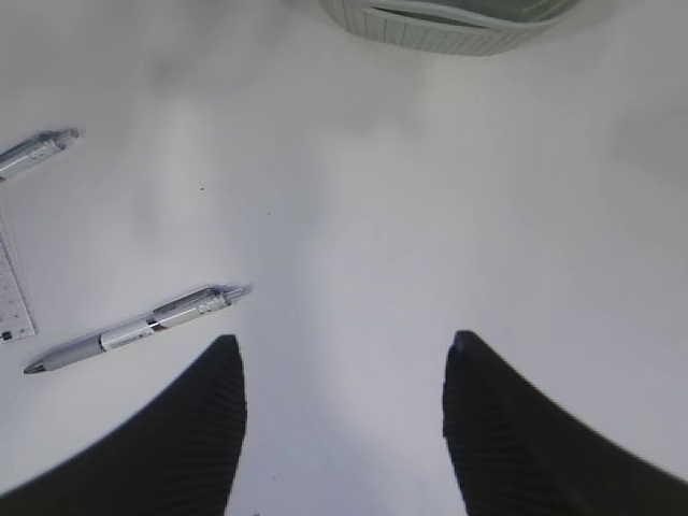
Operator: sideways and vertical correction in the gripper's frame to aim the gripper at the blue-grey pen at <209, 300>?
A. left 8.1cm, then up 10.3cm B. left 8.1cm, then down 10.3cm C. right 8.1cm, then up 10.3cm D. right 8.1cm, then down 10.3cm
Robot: B. left 8.1cm, then down 10.3cm
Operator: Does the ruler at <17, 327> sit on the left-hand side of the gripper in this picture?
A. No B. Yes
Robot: B. Yes
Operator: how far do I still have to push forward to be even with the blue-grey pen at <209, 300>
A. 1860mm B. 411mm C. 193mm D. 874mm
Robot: C. 193mm
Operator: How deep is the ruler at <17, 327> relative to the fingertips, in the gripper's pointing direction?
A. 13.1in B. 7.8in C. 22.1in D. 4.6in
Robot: B. 7.8in
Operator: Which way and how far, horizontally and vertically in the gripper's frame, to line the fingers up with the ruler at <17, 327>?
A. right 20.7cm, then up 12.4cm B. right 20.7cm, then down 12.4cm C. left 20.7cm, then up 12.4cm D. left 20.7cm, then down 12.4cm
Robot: D. left 20.7cm, then down 12.4cm
